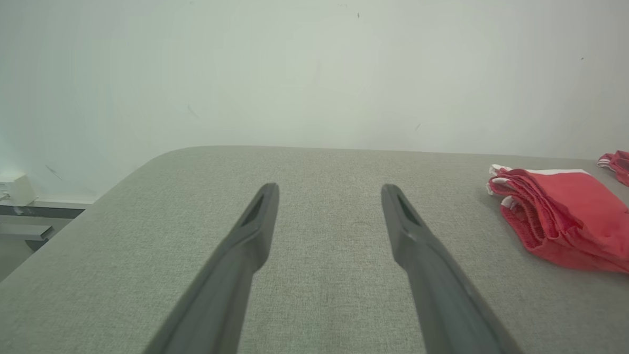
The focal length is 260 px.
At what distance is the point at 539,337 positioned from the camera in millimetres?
192

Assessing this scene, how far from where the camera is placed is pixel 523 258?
256mm

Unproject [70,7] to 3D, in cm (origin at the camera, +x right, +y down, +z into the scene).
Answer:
(-55.2, -38.5, 56.7)

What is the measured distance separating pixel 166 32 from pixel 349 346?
70.6 centimetres

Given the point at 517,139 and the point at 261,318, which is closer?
the point at 261,318

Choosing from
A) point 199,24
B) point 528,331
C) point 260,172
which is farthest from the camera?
point 199,24

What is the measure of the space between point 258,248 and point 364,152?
42.3 cm

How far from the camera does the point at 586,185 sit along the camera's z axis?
0.283 meters

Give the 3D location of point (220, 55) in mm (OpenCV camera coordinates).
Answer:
(-218, -283, 606)

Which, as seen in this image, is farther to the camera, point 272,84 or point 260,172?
point 272,84

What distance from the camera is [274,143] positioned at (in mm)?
698

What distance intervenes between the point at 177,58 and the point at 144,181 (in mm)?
362

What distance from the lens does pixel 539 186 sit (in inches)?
10.40

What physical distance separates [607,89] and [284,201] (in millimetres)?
894

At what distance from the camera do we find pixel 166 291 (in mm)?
226

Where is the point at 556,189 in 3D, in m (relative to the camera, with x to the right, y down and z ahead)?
(0.262, 0.014, 0.264)

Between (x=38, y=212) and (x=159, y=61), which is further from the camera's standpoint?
(x=38, y=212)

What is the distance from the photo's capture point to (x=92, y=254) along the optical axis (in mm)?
267

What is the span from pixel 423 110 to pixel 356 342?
0.602 meters

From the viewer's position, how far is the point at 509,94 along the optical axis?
633 mm

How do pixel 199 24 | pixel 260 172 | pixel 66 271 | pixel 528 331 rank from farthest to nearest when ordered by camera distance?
pixel 199 24 → pixel 260 172 → pixel 66 271 → pixel 528 331

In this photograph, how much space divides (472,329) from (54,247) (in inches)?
16.01

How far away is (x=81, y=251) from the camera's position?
0.891 feet
